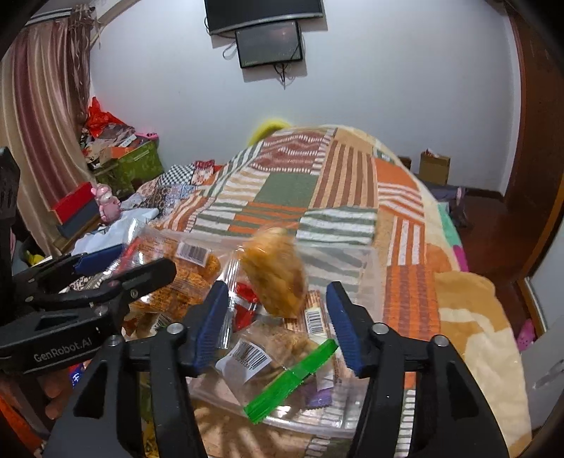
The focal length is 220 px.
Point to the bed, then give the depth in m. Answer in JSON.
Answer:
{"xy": [405, 218], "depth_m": 0.329}

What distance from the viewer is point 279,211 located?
0.39m

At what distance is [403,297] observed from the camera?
0.21 metres

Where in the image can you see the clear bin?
(373, 267)

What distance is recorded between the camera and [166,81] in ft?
3.94

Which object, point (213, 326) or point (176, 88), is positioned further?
point (176, 88)

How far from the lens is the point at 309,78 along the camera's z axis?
3.666 ft

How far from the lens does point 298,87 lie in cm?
117.2

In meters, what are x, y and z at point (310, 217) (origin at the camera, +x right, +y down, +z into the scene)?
(0.059, -0.026, 0.358)

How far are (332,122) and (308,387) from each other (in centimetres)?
147.7

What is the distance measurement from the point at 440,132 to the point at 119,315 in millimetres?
1813

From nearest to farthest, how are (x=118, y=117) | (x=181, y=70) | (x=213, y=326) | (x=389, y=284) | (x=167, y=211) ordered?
1. (x=213, y=326)
2. (x=389, y=284)
3. (x=167, y=211)
4. (x=181, y=70)
5. (x=118, y=117)

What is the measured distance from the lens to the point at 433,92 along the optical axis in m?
0.95

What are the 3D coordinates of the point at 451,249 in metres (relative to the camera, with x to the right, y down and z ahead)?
(0.326, 0.028, 0.305)

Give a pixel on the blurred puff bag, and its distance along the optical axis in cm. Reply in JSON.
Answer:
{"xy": [273, 271], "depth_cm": 16.6}

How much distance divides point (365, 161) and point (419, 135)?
1196 mm

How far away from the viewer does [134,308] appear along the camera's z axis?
131 mm

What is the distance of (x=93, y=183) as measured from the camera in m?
1.22

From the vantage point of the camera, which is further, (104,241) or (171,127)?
(171,127)

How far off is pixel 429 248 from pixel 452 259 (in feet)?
0.19
